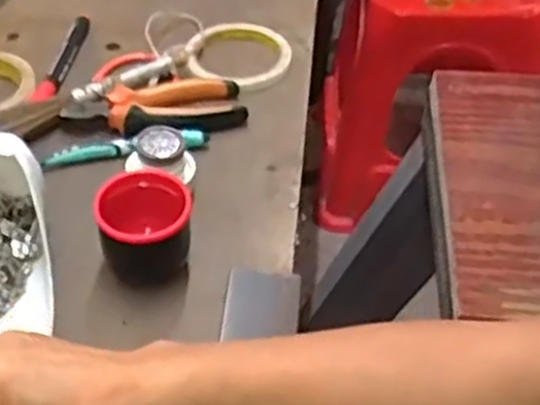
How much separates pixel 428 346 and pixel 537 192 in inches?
12.18

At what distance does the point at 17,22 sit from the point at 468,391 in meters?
0.580

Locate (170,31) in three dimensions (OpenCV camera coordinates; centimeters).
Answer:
(-9.7, -16.4, 76.0)

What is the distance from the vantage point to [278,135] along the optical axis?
669 millimetres

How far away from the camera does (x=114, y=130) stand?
65.0cm

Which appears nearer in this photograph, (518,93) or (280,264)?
(280,264)

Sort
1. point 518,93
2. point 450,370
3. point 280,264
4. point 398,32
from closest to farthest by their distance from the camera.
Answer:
point 450,370 → point 280,264 → point 518,93 → point 398,32

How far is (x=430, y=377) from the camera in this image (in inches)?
15.89

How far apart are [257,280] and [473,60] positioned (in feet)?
2.980

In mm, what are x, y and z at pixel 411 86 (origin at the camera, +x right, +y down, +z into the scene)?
(287, -242, 1728)

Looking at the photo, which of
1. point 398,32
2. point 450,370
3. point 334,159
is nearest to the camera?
point 450,370

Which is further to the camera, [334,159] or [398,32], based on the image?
[334,159]

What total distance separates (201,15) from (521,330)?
0.498 m

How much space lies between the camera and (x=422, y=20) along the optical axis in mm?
1293

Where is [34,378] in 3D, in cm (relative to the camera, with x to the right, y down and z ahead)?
(-12.1, 9.1, 39.3)

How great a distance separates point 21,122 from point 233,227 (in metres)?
0.201

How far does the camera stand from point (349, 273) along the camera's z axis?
3.192 ft

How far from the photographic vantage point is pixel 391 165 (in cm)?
142.8

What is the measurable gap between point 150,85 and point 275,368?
13.97 inches

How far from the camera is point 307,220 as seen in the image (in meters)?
1.520

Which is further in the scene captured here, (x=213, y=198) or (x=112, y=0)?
(x=112, y=0)

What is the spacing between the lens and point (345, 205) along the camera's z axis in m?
1.498

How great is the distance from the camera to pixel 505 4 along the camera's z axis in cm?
131.5
